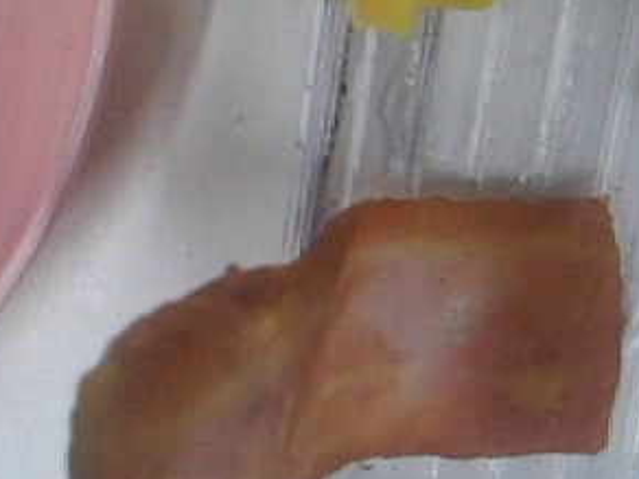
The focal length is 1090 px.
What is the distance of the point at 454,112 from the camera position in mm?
188

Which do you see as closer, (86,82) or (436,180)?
(86,82)

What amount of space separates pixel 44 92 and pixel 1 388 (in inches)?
2.44

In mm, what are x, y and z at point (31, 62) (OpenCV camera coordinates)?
(-48, -30, 179)

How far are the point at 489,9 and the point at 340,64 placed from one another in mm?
27

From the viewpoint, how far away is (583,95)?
187 mm

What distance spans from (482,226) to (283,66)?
4.4 centimetres

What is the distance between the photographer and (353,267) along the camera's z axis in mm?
169

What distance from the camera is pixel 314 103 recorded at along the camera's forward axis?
190 millimetres

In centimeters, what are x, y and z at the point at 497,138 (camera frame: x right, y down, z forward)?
(3.1, -1.7, 18.9)

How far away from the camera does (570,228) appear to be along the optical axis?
0.185 meters

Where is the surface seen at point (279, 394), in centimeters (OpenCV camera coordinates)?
(-0.5, 1.8, 12.8)

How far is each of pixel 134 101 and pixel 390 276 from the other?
0.184 ft

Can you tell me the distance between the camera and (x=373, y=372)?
17.1 centimetres

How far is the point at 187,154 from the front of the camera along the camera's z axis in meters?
0.194

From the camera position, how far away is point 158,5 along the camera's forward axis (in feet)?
0.616

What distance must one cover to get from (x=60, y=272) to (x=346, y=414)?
0.065 meters

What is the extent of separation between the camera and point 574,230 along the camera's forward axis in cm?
18.5

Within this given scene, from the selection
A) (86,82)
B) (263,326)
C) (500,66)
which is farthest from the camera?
(500,66)

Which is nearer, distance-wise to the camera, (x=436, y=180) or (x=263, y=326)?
(x=263, y=326)

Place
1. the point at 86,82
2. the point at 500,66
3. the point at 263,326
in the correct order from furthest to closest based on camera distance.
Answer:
the point at 500,66
the point at 86,82
the point at 263,326
